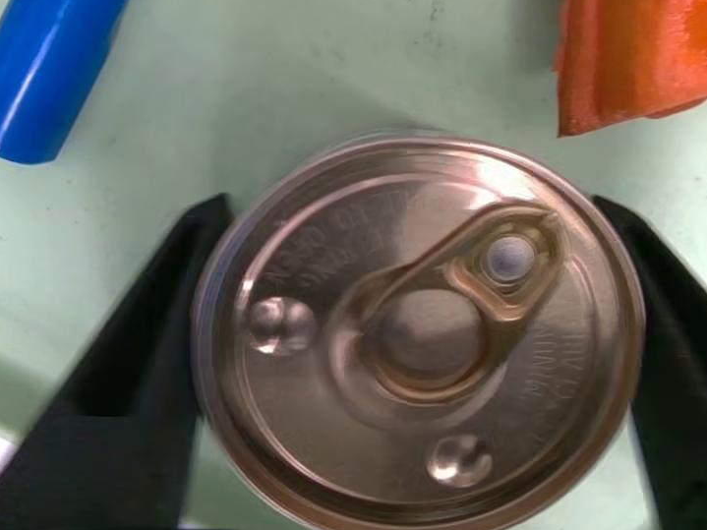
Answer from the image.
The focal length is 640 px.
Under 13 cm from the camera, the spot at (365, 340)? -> Yes.
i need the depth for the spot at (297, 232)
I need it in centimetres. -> 9.1 cm.
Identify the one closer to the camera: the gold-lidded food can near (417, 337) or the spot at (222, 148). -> The gold-lidded food can near (417, 337).
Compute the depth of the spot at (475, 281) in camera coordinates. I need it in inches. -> 3.6 in.
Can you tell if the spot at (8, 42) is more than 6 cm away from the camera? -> Yes.
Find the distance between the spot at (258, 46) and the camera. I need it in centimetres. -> 11.4 cm.
